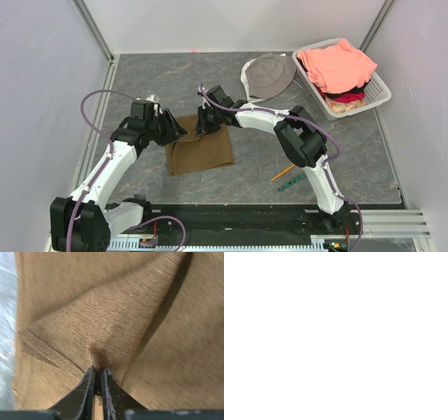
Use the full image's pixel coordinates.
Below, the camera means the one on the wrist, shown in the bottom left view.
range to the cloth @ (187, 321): 120 mm.
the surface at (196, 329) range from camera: 119 mm.
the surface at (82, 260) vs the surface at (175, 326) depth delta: 30 mm.
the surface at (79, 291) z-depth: 165 mm.
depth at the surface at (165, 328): 129 mm.
